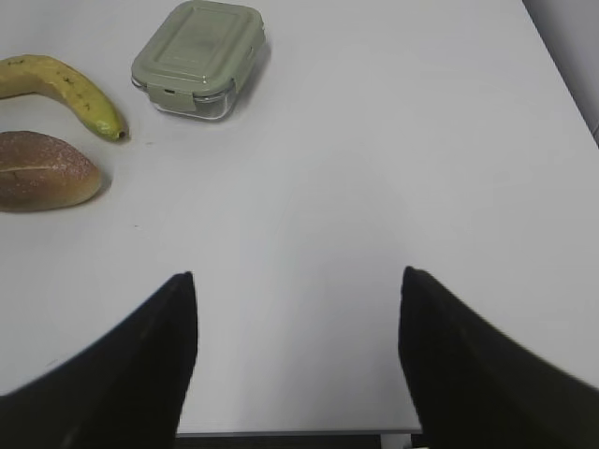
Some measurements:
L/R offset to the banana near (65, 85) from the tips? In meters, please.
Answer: 0.222 meters to the left
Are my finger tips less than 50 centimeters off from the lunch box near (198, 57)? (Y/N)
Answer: Y
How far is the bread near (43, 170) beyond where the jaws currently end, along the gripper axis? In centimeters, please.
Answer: 26.2 centimeters
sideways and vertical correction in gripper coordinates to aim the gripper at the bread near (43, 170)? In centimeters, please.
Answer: 20.2 centimeters to the left and 5.6 centimeters down
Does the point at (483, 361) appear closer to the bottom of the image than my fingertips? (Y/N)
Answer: Y
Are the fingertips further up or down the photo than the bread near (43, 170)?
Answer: down
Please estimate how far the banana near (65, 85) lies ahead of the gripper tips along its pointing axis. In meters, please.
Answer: 0.375 meters
